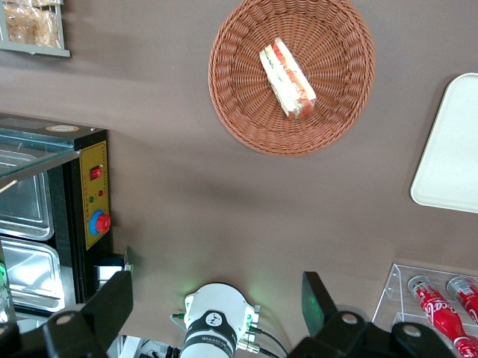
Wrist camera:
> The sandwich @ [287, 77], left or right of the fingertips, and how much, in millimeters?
right: 92 mm
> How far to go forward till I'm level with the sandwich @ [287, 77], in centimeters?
35.8 cm
